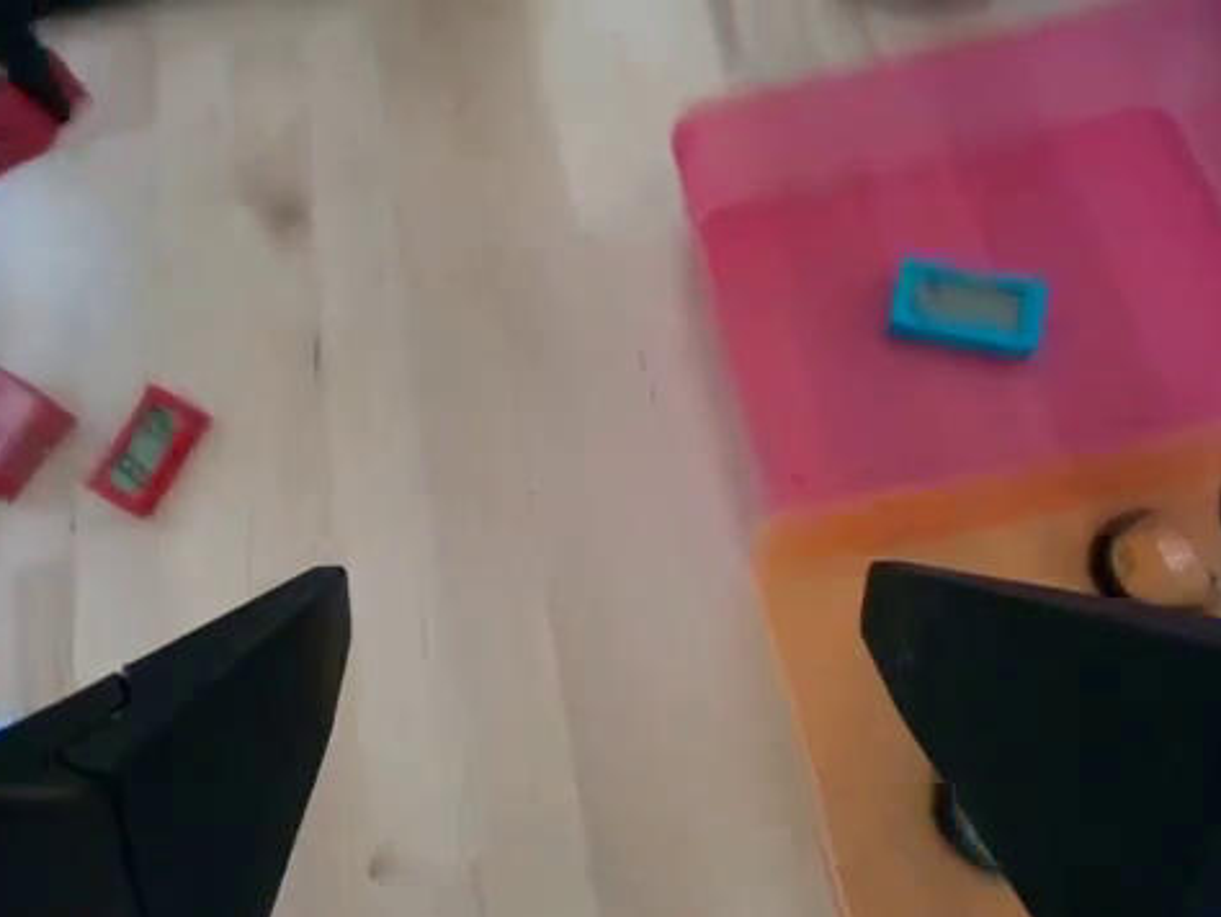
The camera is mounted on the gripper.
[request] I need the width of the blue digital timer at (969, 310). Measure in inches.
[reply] Approximately 1.5 inches.
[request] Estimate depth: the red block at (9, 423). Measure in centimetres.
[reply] I'd say 42.4 centimetres.
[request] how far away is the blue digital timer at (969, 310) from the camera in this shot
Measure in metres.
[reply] Somewhere near 0.373 metres.
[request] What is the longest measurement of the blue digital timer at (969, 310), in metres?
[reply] Around 0.064 metres long.
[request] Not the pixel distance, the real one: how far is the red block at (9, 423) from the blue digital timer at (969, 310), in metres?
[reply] Estimated: 0.469 metres.
